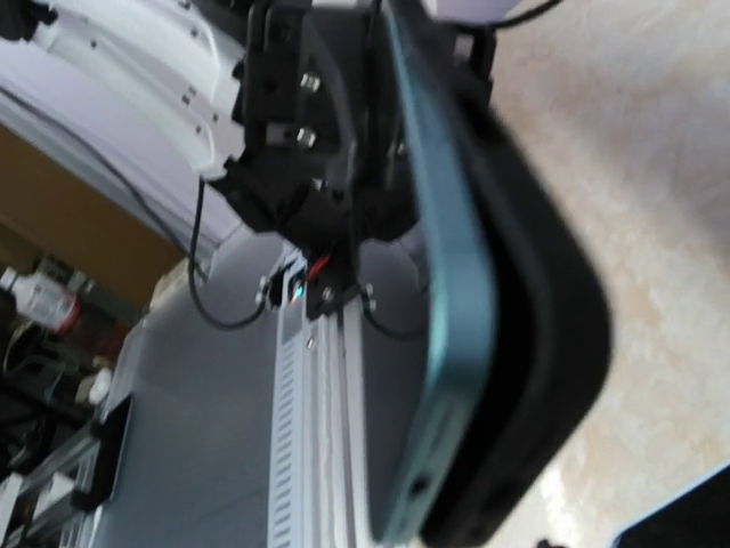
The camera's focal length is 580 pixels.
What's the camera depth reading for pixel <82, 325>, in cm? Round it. 92
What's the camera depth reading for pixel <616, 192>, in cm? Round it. 37
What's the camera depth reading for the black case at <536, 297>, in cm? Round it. 7
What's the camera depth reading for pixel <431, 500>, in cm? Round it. 9
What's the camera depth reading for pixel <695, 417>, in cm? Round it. 25
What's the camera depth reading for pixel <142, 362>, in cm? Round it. 83
